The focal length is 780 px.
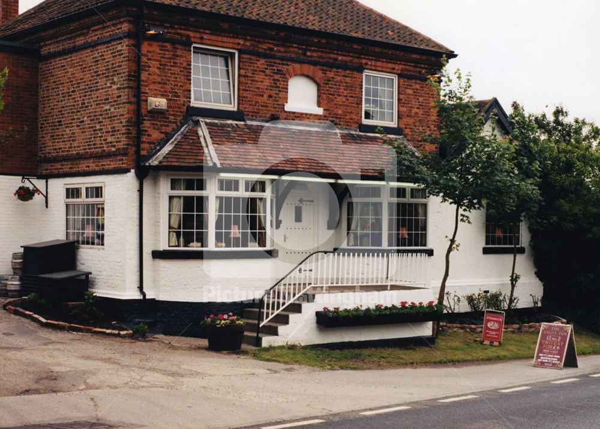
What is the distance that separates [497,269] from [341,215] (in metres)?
5.40

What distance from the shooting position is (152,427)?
9125mm

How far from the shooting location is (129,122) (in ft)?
53.8

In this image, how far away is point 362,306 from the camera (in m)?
16.9

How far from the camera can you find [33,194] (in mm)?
18562

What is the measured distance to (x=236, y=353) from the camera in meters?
14.8

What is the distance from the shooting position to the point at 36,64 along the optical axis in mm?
18875

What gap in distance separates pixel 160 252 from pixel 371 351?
493 centimetres

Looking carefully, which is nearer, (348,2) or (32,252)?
(32,252)

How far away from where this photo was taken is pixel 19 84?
61.4ft

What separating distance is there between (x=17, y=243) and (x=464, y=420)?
41.6ft

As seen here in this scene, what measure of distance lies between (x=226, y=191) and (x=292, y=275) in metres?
2.50

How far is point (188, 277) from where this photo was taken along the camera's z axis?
16391 millimetres

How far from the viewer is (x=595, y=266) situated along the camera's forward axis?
21719 mm

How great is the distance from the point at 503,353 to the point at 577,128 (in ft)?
27.4

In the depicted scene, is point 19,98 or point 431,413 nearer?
point 431,413

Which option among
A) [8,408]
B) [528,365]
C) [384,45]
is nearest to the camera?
[8,408]

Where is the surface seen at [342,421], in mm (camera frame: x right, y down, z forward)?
(546, 2634, 9867)

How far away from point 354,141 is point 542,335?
6.45 m

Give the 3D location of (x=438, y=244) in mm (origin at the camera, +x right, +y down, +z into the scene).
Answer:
(3698, 802, 20734)

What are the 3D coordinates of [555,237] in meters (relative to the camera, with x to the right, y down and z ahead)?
(7.32, 0.67, 22.19)

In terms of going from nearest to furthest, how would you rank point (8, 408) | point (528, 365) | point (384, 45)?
point (8, 408) → point (528, 365) → point (384, 45)

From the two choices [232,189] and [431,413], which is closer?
[431,413]
